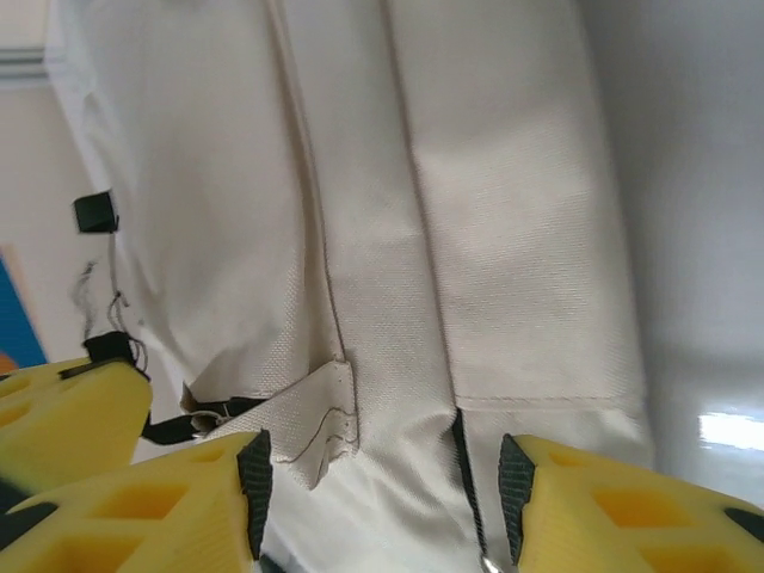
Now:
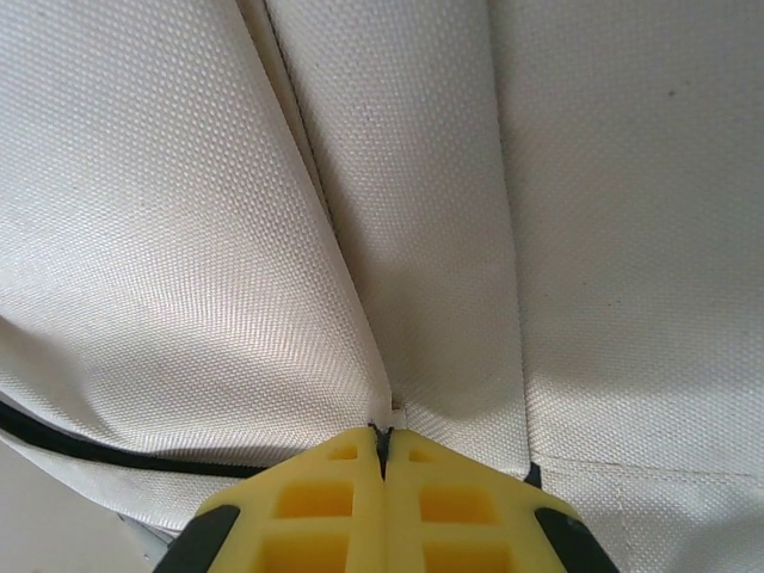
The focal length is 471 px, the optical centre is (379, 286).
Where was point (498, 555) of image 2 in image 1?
on the gripper
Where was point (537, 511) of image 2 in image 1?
on the gripper
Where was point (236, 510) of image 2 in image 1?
on the gripper
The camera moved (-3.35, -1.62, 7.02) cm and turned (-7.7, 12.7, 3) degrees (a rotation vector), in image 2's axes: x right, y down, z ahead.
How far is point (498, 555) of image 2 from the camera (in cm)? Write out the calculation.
Same point in image 1: it moves with the camera, so can't triangulate
Depth ≈ 5.9 cm
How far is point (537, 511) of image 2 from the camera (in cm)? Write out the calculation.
Same point in image 1: it moves with the camera, so can't triangulate
Depth ≈ 6.3 cm
